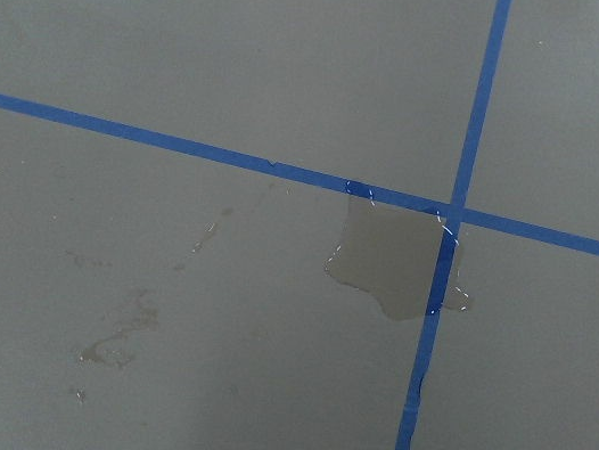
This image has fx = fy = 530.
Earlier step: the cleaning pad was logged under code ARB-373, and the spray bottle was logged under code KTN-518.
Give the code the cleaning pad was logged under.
ARB-373
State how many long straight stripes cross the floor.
Two stripes
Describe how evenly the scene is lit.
The lighting is dim and fairly even, with a few small bright glints.
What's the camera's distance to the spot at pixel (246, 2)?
~387 mm.
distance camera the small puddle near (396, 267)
~361 mm.
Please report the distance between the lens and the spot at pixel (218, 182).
~374 mm.
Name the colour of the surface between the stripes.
The surface is grey.
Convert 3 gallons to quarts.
12 quarts
